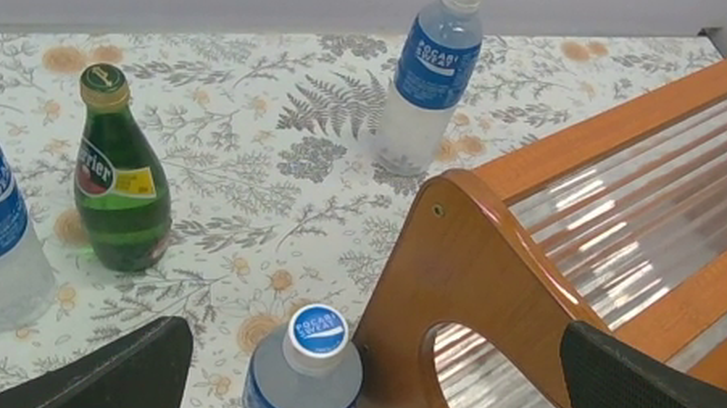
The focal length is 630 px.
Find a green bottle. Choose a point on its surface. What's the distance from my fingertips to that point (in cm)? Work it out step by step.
Where the fingertips would meet: pixel (371, 334), depth ≈ 14.9 cm
Green bottle: pixel (123, 199), depth ≈ 43.9 cm
Forward = object depth - fingertip depth = 43.9 - 14.9 = 29.0 cm
Right of the fingertips ≈ -17.6 cm
Down from the fingertips ≈ -5.9 cm
Total distance = √(forward² + right² + down²) = √(29.0² + (-17.6)² + (-5.9)²) = 34.4 cm
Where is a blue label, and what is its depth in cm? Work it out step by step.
Location: (434, 73)
Edges: (401, 55), (467, 83)
Apparent span = √((467 - 401)² + (83 - 55)²) = 72 px
Physical span ≈ 6.1 cm
Depth = focal length · physical span / apparent span = 630 · 6.1 / 72 = 53.4 cm
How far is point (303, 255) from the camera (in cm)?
56.6
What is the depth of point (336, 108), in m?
0.673
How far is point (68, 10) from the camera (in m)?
0.661
